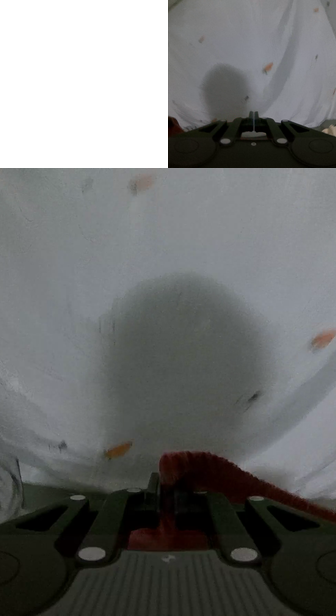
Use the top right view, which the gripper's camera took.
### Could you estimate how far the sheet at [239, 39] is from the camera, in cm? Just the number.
49.0

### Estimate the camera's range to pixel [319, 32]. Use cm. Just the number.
43.4

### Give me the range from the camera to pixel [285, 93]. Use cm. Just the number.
49.9

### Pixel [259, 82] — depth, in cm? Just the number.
49.7

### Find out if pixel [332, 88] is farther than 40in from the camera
No.

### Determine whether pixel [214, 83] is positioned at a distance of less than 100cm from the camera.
Yes.

